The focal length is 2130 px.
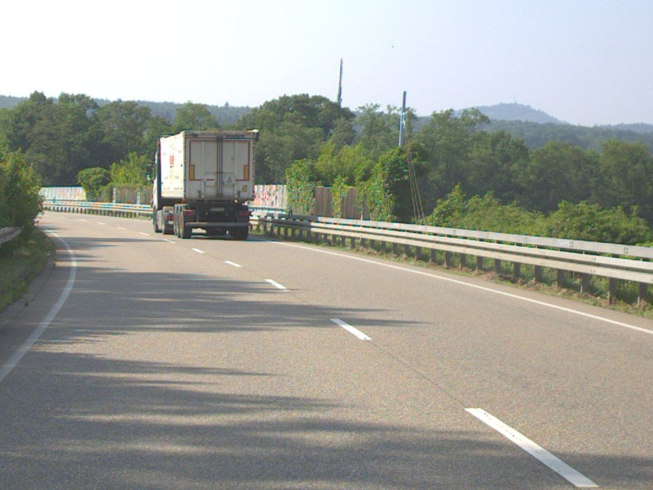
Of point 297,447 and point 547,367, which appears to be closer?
point 297,447

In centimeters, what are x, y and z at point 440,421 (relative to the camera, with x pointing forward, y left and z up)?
(1477, -79, -122)

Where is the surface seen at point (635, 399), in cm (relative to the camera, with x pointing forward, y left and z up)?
(1685, -243, -121)

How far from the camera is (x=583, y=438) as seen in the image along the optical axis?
13873 mm

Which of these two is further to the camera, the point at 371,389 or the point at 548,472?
the point at 371,389

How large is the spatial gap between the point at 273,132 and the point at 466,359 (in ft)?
172

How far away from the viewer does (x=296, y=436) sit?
13.7 metres

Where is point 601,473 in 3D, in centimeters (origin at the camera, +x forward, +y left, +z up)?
(1207, -155, -128)

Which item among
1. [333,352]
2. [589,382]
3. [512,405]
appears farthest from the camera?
[333,352]

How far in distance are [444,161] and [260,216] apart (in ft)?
26.3

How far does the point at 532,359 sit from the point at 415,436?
7.27 meters

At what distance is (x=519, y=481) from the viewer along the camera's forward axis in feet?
38.5

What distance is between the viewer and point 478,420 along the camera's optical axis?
49.2 feet

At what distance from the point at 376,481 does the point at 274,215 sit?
6224cm

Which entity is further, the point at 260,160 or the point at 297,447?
the point at 260,160

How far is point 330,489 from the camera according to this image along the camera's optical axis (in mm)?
11272

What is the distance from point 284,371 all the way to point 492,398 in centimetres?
271

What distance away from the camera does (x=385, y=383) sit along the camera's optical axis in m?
17.9

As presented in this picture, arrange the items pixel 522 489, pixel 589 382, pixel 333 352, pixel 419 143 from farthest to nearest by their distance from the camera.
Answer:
pixel 419 143 > pixel 333 352 > pixel 589 382 > pixel 522 489

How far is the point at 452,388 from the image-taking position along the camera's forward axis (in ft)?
57.6

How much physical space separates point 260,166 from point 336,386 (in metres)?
55.5

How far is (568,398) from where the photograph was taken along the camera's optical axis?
16.7m

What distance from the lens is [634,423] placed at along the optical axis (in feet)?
49.2
